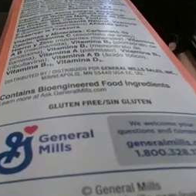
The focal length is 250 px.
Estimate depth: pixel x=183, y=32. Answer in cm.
roughly 56.9cm
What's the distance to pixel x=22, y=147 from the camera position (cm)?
roughly 6.3cm
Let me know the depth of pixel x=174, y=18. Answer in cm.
roughly 54.2cm
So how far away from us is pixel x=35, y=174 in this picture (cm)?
roughly 5.6cm
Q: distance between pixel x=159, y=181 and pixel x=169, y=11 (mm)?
roughly 525mm
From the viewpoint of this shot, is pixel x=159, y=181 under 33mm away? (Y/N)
N
